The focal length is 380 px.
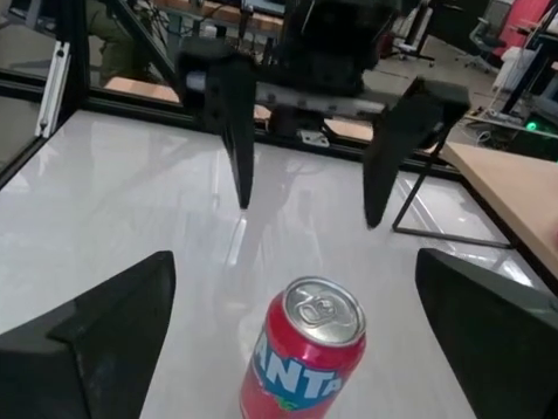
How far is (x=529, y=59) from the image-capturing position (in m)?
3.50

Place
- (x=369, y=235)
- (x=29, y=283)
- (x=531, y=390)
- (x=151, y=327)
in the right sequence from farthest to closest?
1. (x=369, y=235)
2. (x=29, y=283)
3. (x=151, y=327)
4. (x=531, y=390)

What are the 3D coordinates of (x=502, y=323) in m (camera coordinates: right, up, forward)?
(0.044, -0.022, 0.076)

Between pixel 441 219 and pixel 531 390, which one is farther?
pixel 441 219

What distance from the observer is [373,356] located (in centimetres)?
36.9

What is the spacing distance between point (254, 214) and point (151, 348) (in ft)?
1.36

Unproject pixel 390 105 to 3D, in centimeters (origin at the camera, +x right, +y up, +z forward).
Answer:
(6.8, 6.4, 23.7)

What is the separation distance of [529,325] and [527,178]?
1.447ft

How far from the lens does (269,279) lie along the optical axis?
41.7 centimetres

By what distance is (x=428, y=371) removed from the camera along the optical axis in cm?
37.2

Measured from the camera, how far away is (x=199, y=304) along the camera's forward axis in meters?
0.37

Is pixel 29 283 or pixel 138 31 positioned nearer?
pixel 29 283

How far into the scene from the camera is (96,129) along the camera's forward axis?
1.912ft

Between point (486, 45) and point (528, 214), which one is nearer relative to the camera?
point (528, 214)

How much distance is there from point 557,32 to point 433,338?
4.28 meters

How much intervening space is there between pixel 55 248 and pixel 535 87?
13.966 feet

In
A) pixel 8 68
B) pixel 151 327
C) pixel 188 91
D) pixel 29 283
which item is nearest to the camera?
pixel 151 327

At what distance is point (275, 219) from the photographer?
1.668 feet

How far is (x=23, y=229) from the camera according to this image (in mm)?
385

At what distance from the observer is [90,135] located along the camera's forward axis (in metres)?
0.57

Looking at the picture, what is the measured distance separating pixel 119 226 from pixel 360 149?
466 mm

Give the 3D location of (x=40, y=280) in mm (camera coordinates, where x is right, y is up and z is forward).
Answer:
(-222, -66, 342)

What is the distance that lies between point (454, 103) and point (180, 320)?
0.28 meters
